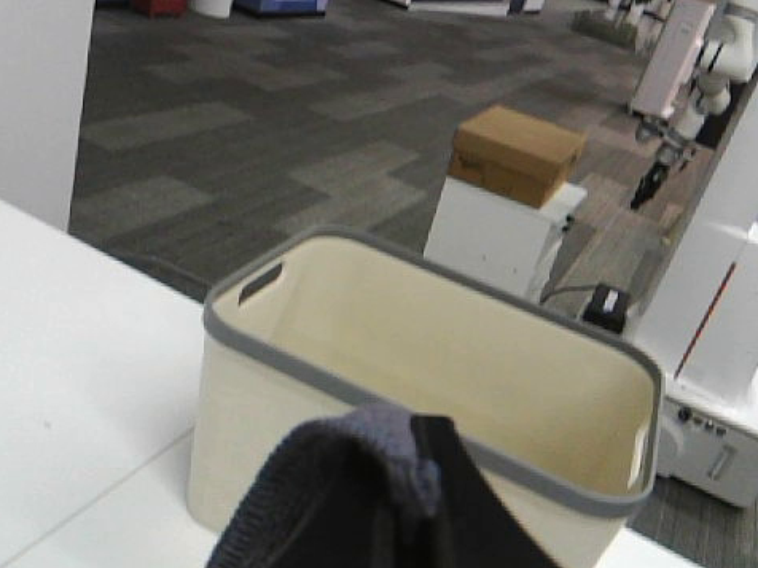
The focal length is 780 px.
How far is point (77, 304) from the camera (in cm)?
89.9
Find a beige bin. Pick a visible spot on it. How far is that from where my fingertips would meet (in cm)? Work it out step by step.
Where the fingertips would meet: at (399, 473), depth ~ 12.1 cm
Beige bin: at (341, 322), depth ~ 81.1 cm
Forward = object depth - fingertip depth = 81.1 - 12.1 = 69.0 cm
Right of the fingertips ~ -6.0 cm
Down from the fingertips ~ 2.5 cm
Straight-line distance = sqrt(forward**2 + right**2 + down**2) = sqrt(69.0**2 + (-6.0)**2 + 2.5**2) = 69.3 cm
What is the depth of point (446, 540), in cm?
8.3
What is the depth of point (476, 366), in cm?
77.6
